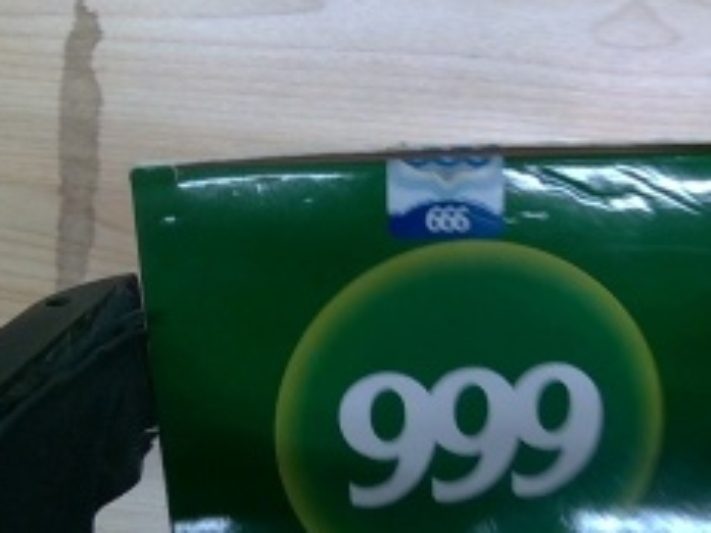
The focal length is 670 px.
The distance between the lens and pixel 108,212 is 6.5 inches.
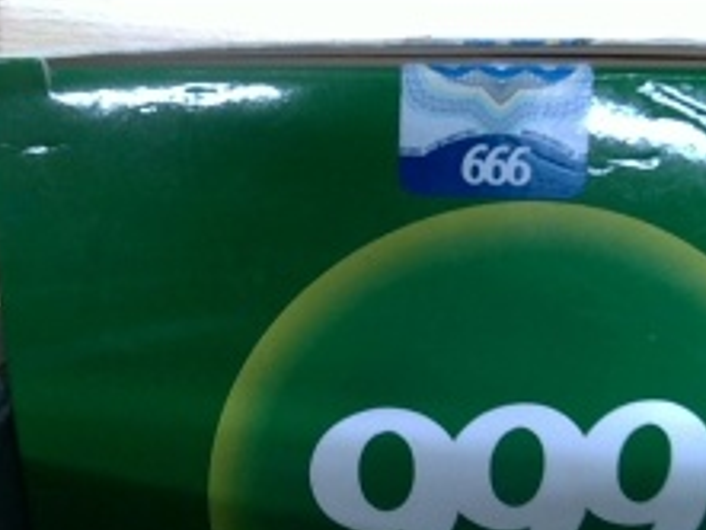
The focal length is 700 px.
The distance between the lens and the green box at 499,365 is 2.5 inches.
